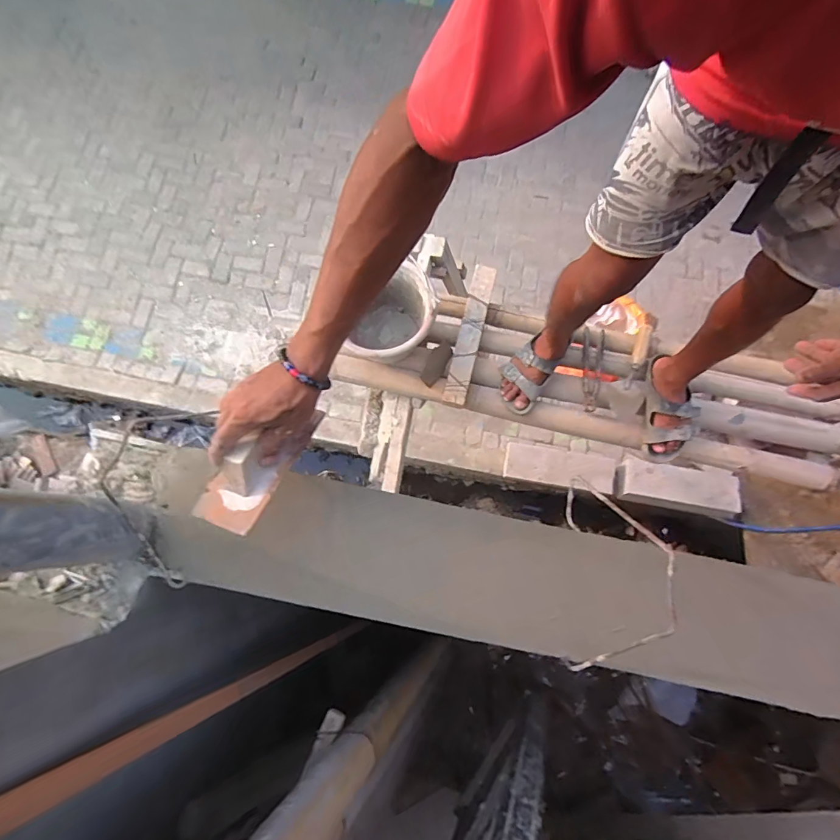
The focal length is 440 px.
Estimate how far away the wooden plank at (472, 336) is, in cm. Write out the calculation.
Endpoints: (486, 266), (451, 404)
Physical span ≈ 35.9 cm
Apparent span = √((486 − 451)² + (404 − 266)²) = 142 px
Depth = focal length × physical span ÷ apparent span = 440 × 35.9 ÷ 142 = 111.2 cm
